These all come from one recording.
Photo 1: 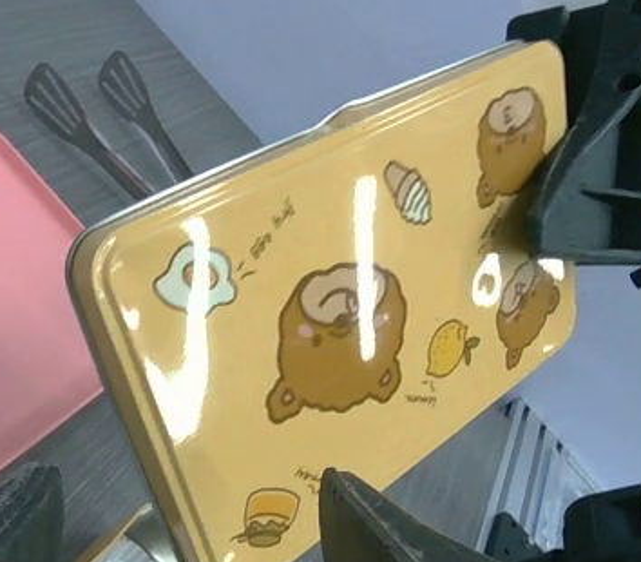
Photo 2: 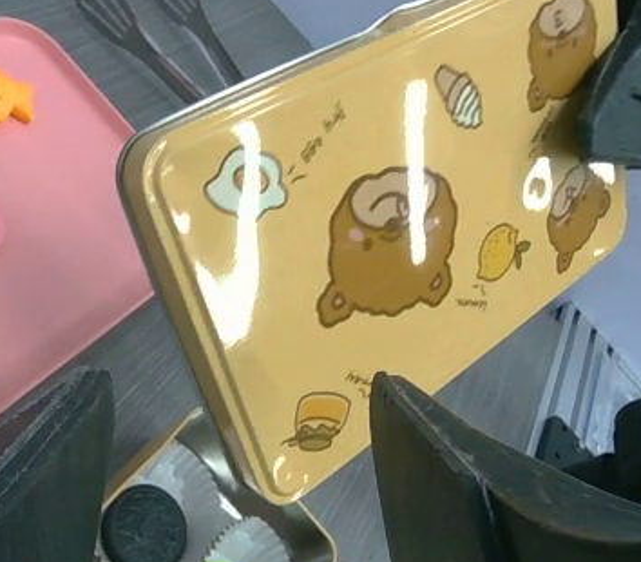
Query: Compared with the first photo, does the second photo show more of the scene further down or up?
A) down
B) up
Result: A
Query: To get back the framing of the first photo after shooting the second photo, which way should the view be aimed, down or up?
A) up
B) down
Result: A
